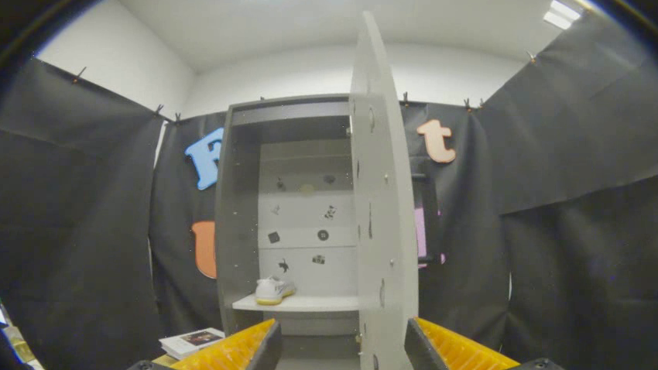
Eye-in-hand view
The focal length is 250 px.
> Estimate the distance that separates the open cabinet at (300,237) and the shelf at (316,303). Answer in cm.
30.5cm or so.
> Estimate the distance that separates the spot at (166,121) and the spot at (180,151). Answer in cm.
31.6cm or so.
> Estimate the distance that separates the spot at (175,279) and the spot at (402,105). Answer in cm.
156.9cm or so.
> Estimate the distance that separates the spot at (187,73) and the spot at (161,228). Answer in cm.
177.7cm or so.
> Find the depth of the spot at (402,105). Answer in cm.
131.9cm.
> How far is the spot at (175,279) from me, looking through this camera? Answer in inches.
The spot at (175,279) sits about 39.0in away.
